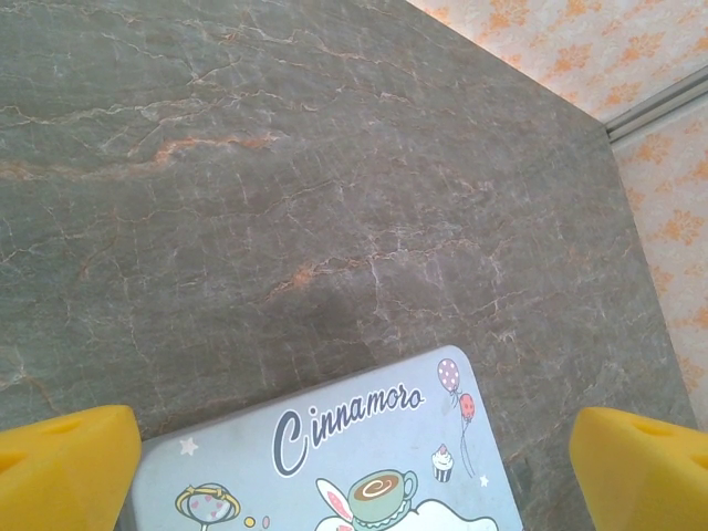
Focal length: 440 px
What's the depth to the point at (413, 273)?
34.7 centimeters
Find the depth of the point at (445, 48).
49.4 centimeters
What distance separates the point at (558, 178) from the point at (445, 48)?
21.4 centimeters
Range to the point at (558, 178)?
54.6 centimeters
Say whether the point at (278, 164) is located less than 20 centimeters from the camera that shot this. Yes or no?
No
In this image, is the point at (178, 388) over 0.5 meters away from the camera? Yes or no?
No
